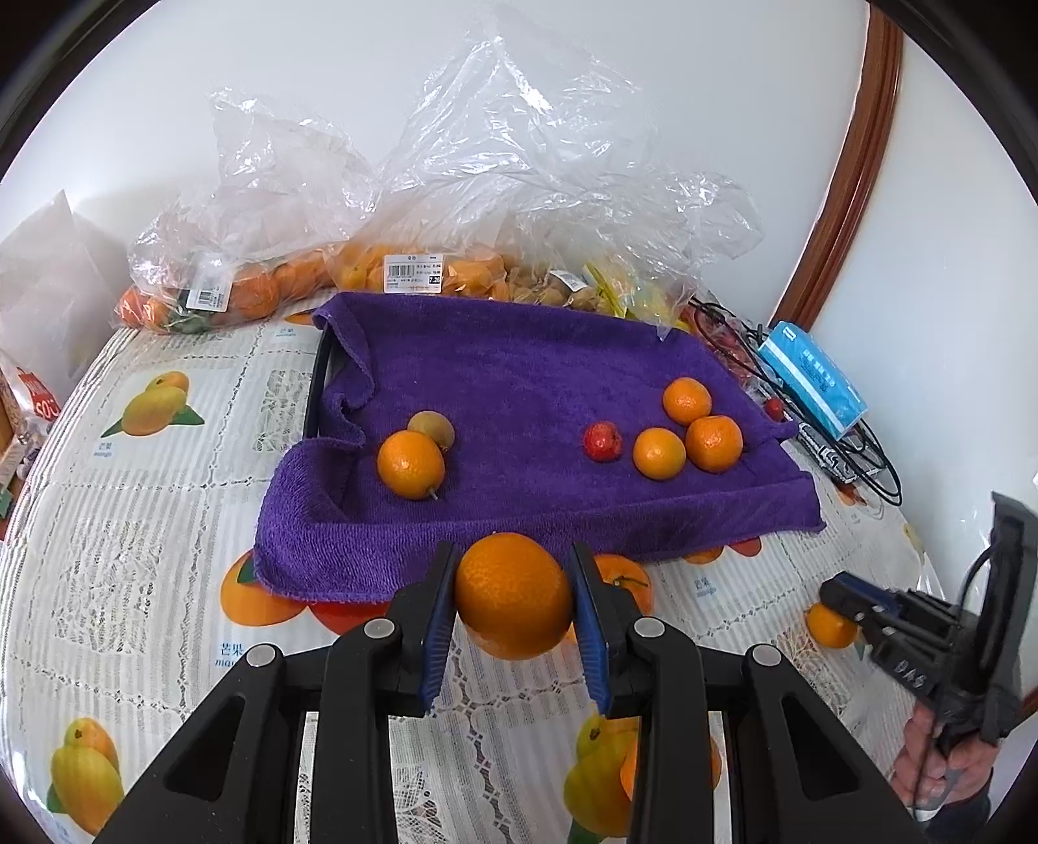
Operator: What's the actual width across the red fruit at pixel (604, 443)?
Robot: Around 0.026 meters.
Operator: what is distance of the brown fruit at pixel (431, 429) to the camera
Robot: Around 0.205 meters.
Operator: Which sits closer to the camera, the purple towel at pixel (520, 376) or the red fruit at pixel (604, 443), in this frame?
Robot: The red fruit.
Operator: how far is it the purple towel at pixel (520, 376) to the brown fruit at pixel (431, 429)
Robot: Around 0.112 meters.
